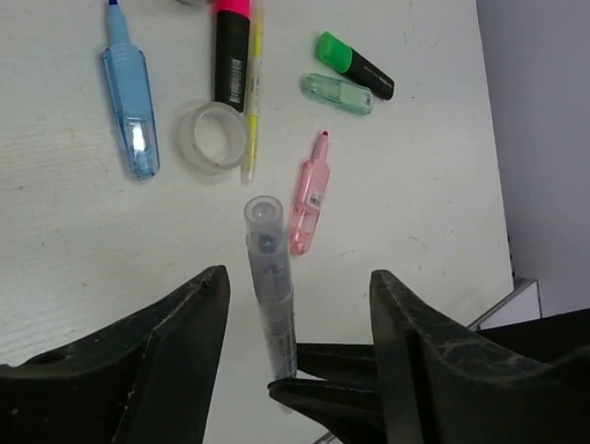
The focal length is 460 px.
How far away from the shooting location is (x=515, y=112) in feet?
2.21

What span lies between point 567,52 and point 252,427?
0.62 metres

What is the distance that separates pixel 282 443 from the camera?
15.24 inches

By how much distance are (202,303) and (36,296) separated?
0.21 m

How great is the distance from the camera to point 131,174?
1.012 ft

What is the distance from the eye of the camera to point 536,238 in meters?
0.69

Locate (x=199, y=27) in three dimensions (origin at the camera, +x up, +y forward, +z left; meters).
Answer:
(0.146, 0.344, 0.072)

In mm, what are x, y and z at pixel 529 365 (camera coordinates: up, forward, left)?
(-22, 68, -36)

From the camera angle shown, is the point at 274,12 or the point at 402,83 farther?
the point at 402,83

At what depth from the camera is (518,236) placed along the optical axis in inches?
28.10

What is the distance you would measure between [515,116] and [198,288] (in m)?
0.68

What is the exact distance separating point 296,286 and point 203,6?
0.24m

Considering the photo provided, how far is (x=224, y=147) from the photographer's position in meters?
0.35

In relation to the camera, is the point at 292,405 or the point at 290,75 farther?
the point at 290,75

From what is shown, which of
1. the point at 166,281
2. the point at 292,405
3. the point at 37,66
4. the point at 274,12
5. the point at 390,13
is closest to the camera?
the point at 292,405

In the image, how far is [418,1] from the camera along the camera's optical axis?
53.1 centimetres

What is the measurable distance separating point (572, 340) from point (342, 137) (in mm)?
320

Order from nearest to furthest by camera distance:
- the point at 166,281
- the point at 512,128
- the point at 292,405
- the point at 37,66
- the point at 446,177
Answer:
the point at 292,405 < the point at 37,66 < the point at 166,281 < the point at 446,177 < the point at 512,128

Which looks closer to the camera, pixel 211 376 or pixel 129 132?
pixel 211 376

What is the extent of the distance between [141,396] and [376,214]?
0.42 metres

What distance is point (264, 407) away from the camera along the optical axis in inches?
14.80

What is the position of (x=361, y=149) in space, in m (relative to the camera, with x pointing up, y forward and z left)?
(0.073, 0.460, -0.068)

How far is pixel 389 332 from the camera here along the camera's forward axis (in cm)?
9.8
